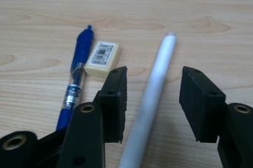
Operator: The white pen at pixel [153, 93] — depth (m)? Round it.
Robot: 0.13 metres.
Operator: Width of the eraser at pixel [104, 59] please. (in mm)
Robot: 25 millimetres.
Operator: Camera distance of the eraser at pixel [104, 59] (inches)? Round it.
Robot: 6 inches.
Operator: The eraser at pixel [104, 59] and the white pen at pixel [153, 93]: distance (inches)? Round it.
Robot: 2 inches.
